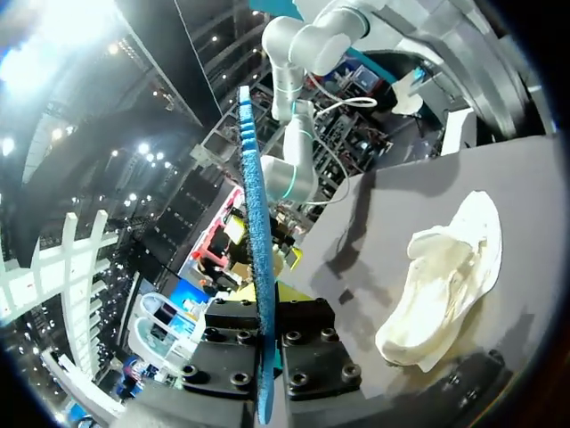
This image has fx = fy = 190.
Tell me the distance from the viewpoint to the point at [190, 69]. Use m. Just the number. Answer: 3.40
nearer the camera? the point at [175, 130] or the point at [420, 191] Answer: point at [420, 191]
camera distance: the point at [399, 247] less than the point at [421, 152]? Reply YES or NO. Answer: YES.
